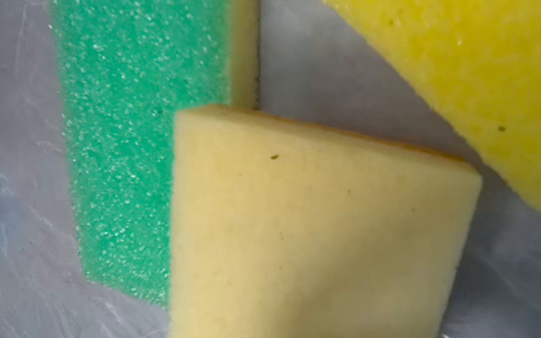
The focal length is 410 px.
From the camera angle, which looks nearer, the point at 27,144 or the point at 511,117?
the point at 511,117

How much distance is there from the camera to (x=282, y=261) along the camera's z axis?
0.345ft

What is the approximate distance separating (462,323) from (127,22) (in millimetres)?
131

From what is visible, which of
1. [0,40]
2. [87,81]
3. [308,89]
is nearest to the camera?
[308,89]

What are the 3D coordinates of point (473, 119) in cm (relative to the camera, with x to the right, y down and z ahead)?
(4.4, -1.0, 8.3)

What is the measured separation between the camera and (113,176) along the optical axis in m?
0.155

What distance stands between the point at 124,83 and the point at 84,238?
61mm

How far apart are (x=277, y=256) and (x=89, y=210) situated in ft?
0.292

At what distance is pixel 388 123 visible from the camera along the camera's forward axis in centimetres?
11.5

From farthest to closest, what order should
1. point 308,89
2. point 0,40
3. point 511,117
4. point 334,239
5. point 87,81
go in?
point 0,40 > point 87,81 > point 308,89 > point 334,239 > point 511,117

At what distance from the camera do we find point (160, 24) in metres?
0.130

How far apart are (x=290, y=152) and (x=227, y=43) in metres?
0.043

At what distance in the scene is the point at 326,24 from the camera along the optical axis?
4.74 inches

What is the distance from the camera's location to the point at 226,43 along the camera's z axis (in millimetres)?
123

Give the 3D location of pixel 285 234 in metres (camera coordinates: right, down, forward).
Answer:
(0.004, 0.015, 0.103)

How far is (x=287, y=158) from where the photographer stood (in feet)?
0.321

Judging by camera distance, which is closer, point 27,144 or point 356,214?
point 356,214

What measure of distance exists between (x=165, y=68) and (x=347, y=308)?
8.4 centimetres

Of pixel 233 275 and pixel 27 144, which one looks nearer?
pixel 233 275

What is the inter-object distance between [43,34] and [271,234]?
145 mm

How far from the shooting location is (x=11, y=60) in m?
0.212

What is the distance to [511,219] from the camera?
98 millimetres

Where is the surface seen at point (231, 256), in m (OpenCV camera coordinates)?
(-0.009, 0.021, 0.109)
